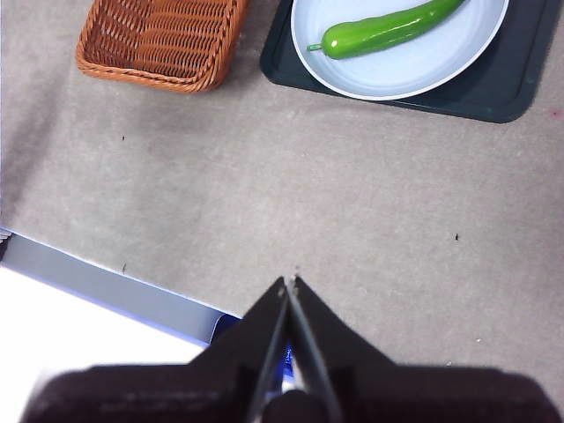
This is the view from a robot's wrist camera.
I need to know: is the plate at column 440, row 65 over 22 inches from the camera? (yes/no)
No
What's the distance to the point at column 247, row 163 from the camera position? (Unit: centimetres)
Somewhere near 42.4 centimetres.
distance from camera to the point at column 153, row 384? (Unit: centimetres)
Looks like 5.4 centimetres.
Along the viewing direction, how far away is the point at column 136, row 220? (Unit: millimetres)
About 457 millimetres.
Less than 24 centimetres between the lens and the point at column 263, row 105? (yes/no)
No
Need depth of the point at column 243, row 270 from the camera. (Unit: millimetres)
Approximately 402 millimetres.
